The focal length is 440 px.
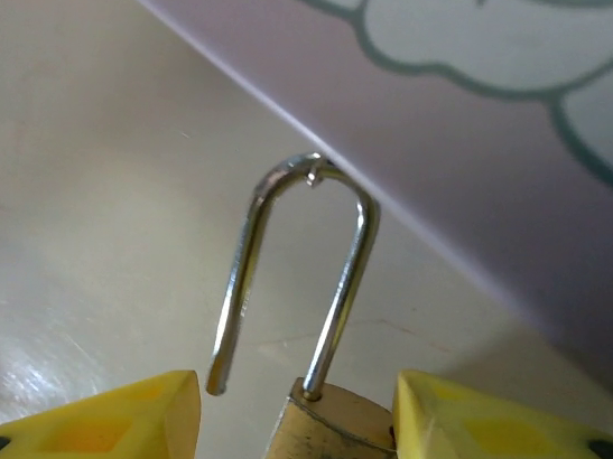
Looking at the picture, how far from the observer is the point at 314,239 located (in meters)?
0.118

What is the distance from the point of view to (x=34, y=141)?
169 mm

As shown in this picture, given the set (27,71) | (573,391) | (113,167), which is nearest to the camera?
(573,391)

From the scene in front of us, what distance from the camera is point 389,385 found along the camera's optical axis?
10.8 centimetres

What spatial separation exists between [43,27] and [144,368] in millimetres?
139

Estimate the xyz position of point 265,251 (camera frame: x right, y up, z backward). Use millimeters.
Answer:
(-12, -6, -124)

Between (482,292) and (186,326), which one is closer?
(482,292)

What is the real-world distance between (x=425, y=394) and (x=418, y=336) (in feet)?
0.089

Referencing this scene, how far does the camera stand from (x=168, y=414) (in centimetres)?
7.3

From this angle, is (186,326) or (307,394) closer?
(307,394)

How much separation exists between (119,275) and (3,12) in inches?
5.10

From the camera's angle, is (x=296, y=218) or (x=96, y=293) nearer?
(x=296, y=218)

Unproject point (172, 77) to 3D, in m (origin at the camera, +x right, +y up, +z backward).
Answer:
(-0.043, 0.049, -0.141)

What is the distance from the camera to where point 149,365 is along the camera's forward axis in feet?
0.458

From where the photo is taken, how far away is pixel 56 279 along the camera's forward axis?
160 mm

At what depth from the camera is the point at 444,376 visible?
0.103m

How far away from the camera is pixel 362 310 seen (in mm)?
112

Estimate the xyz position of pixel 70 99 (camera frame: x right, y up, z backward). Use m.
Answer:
(-0.088, 0.049, -0.161)

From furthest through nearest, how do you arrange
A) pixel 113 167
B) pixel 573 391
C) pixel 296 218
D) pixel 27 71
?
1. pixel 27 71
2. pixel 113 167
3. pixel 296 218
4. pixel 573 391

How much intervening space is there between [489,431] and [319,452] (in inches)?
1.49

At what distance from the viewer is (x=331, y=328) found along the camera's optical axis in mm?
111

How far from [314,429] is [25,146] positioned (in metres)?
0.157

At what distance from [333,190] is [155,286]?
2.63 inches
